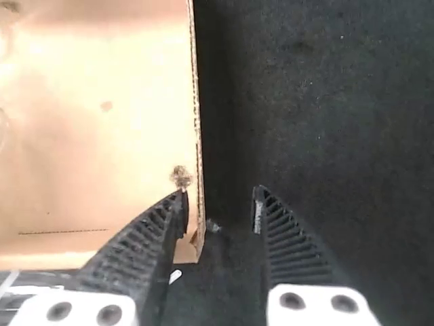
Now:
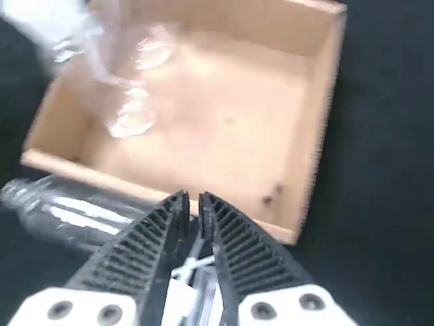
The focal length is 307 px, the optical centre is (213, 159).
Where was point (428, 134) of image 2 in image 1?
[399, 90]
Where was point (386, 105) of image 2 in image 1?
[336, 63]
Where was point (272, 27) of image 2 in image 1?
out of view
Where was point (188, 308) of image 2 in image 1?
out of view
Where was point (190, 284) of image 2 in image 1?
out of view
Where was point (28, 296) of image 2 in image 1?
out of view
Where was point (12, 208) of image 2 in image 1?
out of view
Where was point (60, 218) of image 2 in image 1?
out of view
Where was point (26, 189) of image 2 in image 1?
out of view
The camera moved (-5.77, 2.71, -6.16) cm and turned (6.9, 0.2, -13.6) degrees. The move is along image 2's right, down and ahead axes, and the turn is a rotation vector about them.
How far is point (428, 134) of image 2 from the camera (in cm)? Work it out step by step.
Same point in image 1: (399, 90)
Lens distortion: small
Corrected for the turn = (399, 90) rotated by (-6.9, -0.2, 13.6) degrees = (402, 172)
Shift in y = 172 − 134 = 38 px
Pixels from centre = 172 − 159 = 13 px
Depth = (focal length × move down − pixels from centre × move ahead) ÷ shift = (307 × 2.71 − 13 × (-6.16)) ÷ 38 = (831.97 − (-80.08)) ÷ 38 = 912.05 ÷ 38 = 24.0 cm
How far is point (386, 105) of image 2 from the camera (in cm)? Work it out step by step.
Same point in image 1: (336, 63)
Lens distortion: small
Corrected for the turn = (336, 63) rotated by (-6.9, -0.2, 13.6) degrees = (346, 132)
Shift in x = 346 − 386 = -40 px
Pixels from centre = 346 − 213 = 133 px
Depth = (focal length × move right − pixels from centre × move ahead) ÷ shift = (307 × (-5.77) − 133 × (-6.16)) ÷ (-40) = (-1771.39 − (-819.28)) ÷ (-40) = -952.11 ÷ (-40) = 23.8 cm
